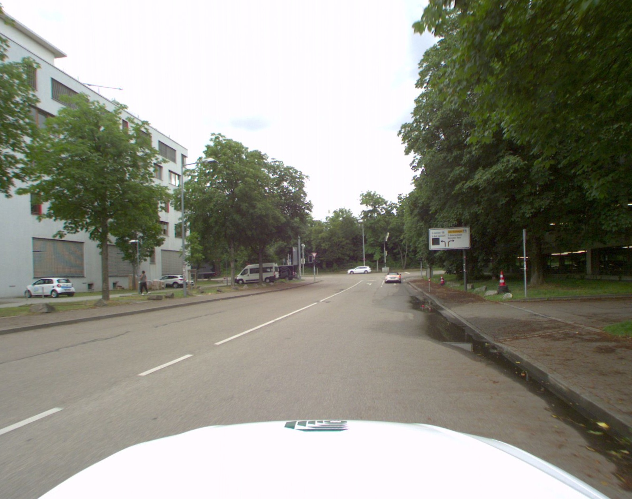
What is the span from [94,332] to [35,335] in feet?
4.15

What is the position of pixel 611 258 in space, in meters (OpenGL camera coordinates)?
(15.98, -0.54, -21.02)

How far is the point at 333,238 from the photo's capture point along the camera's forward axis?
263ft

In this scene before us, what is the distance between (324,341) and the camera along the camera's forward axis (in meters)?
8.68

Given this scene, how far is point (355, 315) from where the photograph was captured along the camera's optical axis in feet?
46.0

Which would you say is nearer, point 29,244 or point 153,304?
point 153,304

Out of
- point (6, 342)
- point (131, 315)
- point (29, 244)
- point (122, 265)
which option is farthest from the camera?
point (122, 265)

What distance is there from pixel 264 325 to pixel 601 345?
8048 millimetres

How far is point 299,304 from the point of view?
1876 cm

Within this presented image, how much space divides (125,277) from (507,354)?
4435 cm

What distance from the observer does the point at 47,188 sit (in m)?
17.6

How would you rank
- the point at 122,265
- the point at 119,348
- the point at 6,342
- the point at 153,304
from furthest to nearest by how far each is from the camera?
the point at 122,265
the point at 153,304
the point at 6,342
the point at 119,348

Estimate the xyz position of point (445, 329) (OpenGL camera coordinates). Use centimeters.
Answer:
(1000, -610, -2938)

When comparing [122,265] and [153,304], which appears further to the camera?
[122,265]

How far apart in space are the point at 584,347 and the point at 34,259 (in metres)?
38.2

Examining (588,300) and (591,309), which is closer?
(591,309)

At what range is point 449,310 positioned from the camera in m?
14.7

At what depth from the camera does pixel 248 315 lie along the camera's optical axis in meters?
13.8

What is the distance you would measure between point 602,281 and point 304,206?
92.1 ft

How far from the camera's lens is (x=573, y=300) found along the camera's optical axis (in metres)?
15.1

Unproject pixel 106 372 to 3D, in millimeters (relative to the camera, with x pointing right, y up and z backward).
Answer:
(-3228, -1874, -5736)

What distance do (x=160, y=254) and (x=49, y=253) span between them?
17.4 meters

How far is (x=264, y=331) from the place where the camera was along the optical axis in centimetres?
1012
